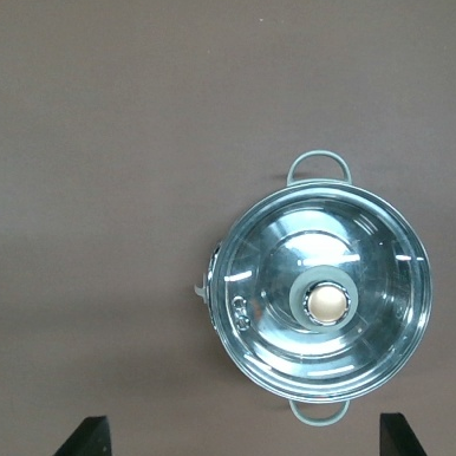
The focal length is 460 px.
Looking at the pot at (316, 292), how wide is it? 9.5 inches
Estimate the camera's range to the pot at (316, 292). 17.7 inches
